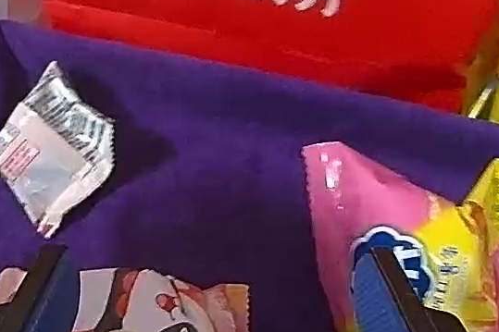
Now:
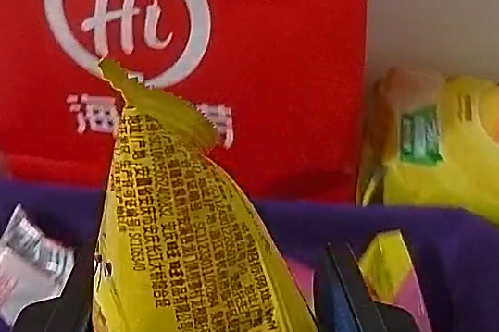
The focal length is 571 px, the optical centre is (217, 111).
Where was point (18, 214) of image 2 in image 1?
[52, 71]
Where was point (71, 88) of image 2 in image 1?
out of view
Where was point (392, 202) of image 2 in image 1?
out of view
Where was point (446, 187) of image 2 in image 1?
out of view
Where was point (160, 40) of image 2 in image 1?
out of view
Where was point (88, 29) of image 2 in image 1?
out of view
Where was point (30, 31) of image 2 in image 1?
out of view
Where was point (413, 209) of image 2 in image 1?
out of view
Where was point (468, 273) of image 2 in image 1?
out of view
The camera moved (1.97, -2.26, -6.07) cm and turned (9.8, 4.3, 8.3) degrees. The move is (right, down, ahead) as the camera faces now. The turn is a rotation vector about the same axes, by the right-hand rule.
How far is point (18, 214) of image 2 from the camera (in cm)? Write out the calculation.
Same point in image 1: (52, 71)
Lens distortion: too large to triangulate
Depth by eye ≈ 33.2 cm
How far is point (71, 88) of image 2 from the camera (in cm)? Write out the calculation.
Same point in image 1: out of view, so can't triangulate
Depth by eye ≈ 30.2 cm
